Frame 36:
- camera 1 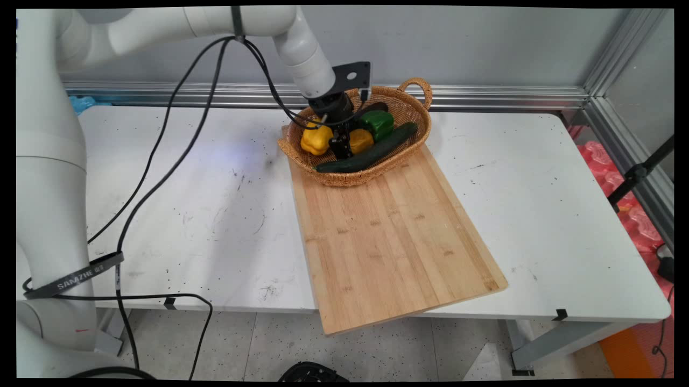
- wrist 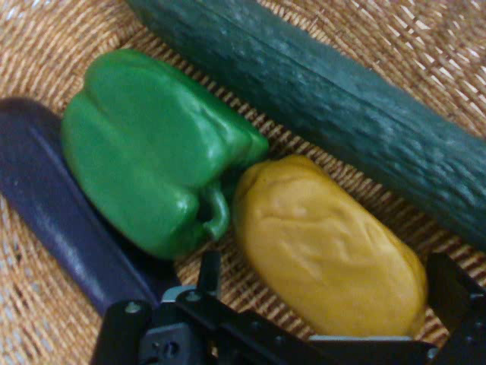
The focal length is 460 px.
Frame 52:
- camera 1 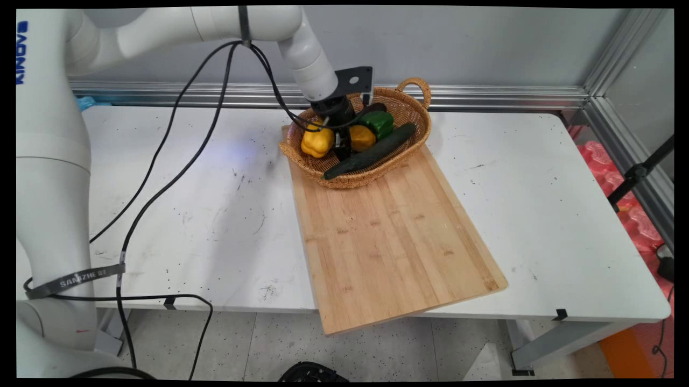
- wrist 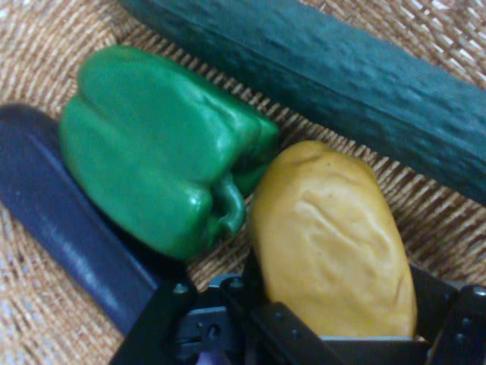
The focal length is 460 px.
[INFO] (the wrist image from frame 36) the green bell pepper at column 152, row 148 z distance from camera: 182 mm
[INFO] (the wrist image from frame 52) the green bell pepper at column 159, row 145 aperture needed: 79 mm
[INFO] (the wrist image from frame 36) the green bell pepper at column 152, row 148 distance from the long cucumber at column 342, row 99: 76 mm
